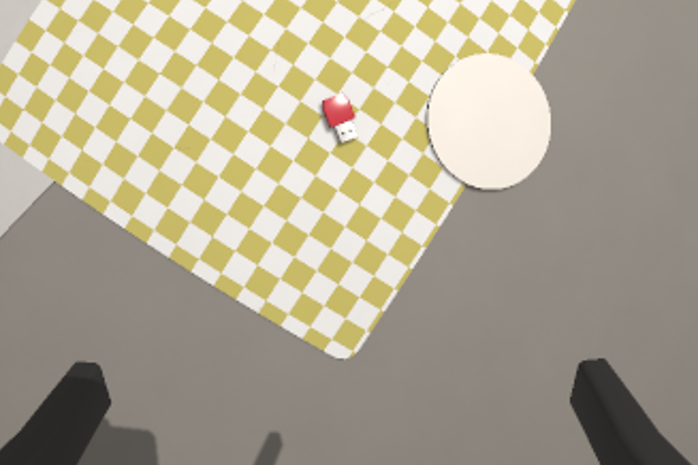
Prompt: How much approach distance remains between the fingertips and the plug at [340, 116]?
Response: About 26.2 centimetres

Prompt: How much more forward travel do the fingers need to be level with the coaster at [487, 120]?
Response: About 28.5 centimetres

Prompt: How far forward is the point at [71, 186], measured from the fingertips along where the gripper points?
Response: About 22.8 centimetres

Prompt: Which way and how far, on each of its three axes, should the hand travel to reach the point at [163, 449]?
Response: Left 13.6 centimetres, down 21.7 centimetres, forward 18.8 centimetres

Prompt: In the photo, does the coaster at [487, 120] appear to the left of the hand? (Y/N)
Response: N

